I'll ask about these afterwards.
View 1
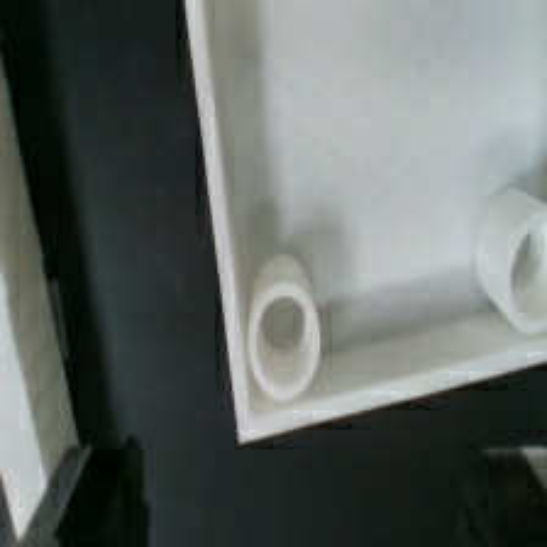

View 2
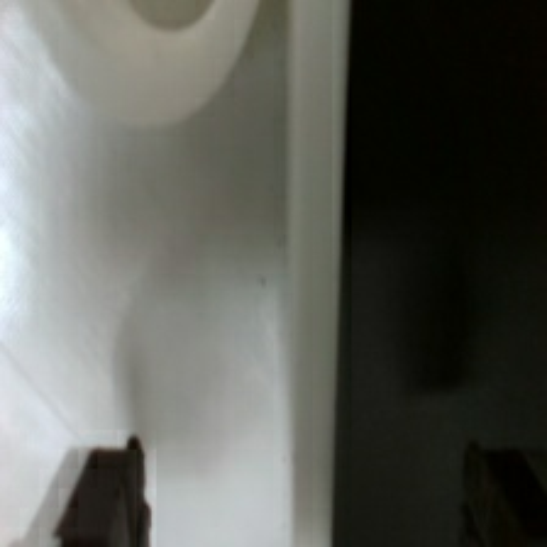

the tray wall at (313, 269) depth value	9 centimetres
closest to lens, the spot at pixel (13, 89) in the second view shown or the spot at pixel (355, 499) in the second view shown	The spot at pixel (13, 89) in the second view shown
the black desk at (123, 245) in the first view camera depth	19 centimetres
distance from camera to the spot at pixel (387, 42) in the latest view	8 centimetres
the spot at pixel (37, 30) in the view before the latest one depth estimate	18 centimetres
